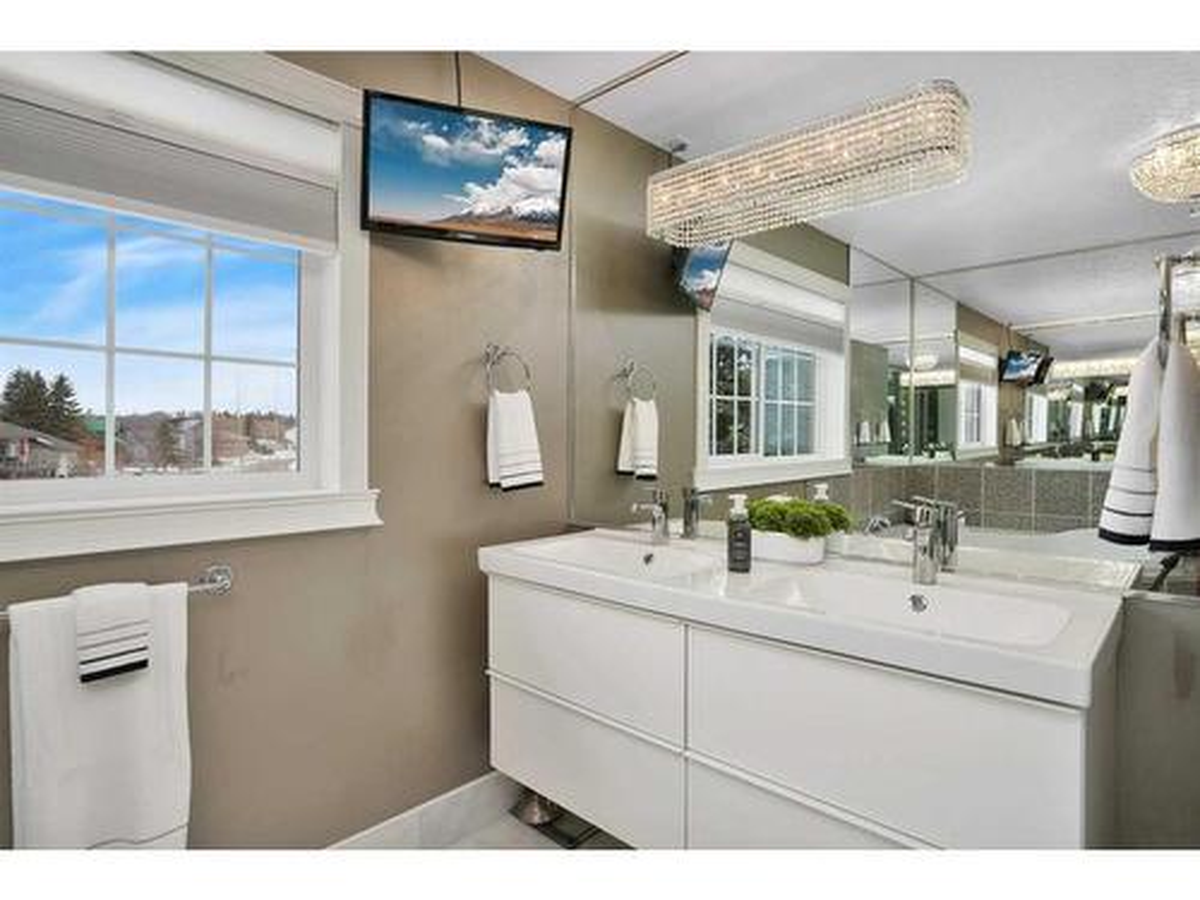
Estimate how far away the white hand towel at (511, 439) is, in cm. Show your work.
Endpoints: (511, 391), (515, 488)
Physical size ≈ 29.3 cm
Apparent size = √((515 - 511)² + (488 - 391)²) = 97 px
Focal length ≈ 660 px
Distance = focal length × physical size / apparent size = 660 × 29.3 / 97 = 199.4 cm
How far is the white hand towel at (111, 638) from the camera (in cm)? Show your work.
Endpoints: (111, 583), (111, 677)
Physical size ≈ 18.5 cm
Apparent size = 677 - 583 = 94 px
Distance = focal length × physical size / apparent size = 660 × 18.5 / 94 = 129.9 cm
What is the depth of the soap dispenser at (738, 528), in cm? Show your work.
Endpoints: (739, 493), (739, 574)
Physical size ≈ 20.3 cm
Apparent size = 574 - 493 = 81 px
Distance = focal length × physical size / apparent size = 660 × 20.3 / 81 = 165.4 cm
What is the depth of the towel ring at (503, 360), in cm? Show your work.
Endpoints: (483, 368), (530, 368)
Physical size ≈ 14.5 cm
Apparent size = 530 - 483 = 47 px
Distance = focal length × physical size / apparent size = 660 × 14.5 / 47 = 203.6 cm
